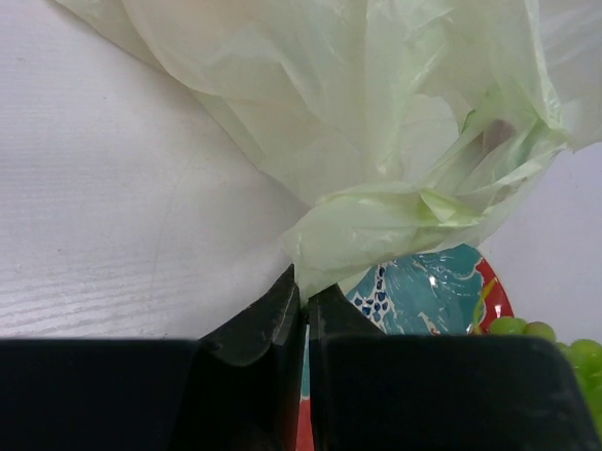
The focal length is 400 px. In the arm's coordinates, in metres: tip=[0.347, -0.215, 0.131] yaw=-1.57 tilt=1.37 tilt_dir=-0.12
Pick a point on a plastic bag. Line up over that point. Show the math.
Plastic bag: pixel (424, 81)
Going straight down, the gripper lands at: (310, 271)
Gap right in the image ≈ 0.015 m
Gap up in the image ≈ 0.058 m
Image right, in the arm's axes = (cos(yaw), sin(yaw)) = (cos(-1.57), sin(-1.57)) = (0.001, -1.000)
Image up, in the arm's axes = (-sin(yaw), cos(yaw)) = (1.000, 0.001)
Move = gap right × image right + gap up × image up = 0.015 × (0.001, -1.000) + 0.058 × (1.000, 0.001) = (0.058, -0.015) m
New position = tip + move = (0.347, -0.215) + (0.058, -0.015) = (0.405, -0.230) m
Length of the move = √(0.058² + (-0.015)²) = 0.060 m
Lined up to begin with (within 0.02 m)? 0.060 ≥ 0.02, so no
